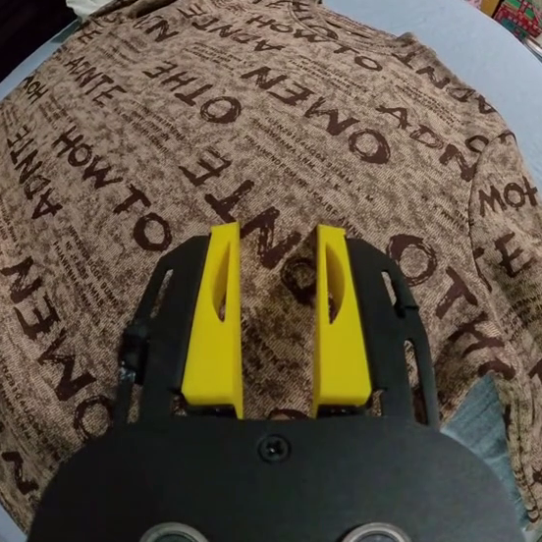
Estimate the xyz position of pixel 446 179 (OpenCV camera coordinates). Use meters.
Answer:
(0.138, -0.069, 0.181)

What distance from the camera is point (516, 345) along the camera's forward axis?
145 millimetres

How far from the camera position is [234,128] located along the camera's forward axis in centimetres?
19.7

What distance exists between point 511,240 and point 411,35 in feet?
0.911

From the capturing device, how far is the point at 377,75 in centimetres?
22.2

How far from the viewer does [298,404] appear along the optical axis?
0.473ft

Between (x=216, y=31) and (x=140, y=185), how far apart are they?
0.232 meters

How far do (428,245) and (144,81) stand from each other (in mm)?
299

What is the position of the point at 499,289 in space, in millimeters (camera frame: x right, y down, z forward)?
(164, 18, 157)

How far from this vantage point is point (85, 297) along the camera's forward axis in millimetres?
160

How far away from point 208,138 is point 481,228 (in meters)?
0.219

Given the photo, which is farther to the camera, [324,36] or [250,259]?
[324,36]

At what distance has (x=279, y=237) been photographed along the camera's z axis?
17.2cm

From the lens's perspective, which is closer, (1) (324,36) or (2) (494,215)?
(2) (494,215)

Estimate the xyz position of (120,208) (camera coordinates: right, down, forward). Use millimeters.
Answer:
(-109, -43, 178)

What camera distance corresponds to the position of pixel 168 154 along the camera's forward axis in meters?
0.191

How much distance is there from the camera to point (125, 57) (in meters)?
0.237

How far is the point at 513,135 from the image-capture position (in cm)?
18.4

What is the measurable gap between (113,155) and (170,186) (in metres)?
0.067

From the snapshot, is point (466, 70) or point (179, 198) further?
point (466, 70)

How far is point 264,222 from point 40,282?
6.78 inches
